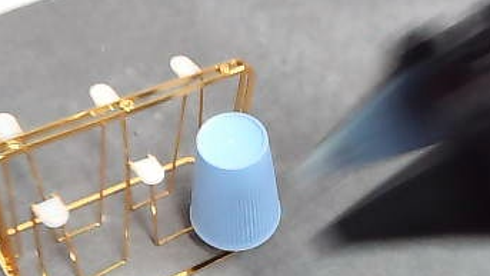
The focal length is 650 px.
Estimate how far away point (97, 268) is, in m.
0.599
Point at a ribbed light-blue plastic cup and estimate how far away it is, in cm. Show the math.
Location: (235, 208)
Endpoints: (193, 180), (275, 180)
Size in pixels = 275 - 193 = 82 px
Actual size ≈ 6.7 cm
Depth = focal length · actual size / size in pixels = 650 · 6.7 / 82 = 53.1 cm
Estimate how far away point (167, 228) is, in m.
0.633
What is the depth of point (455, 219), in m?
0.210
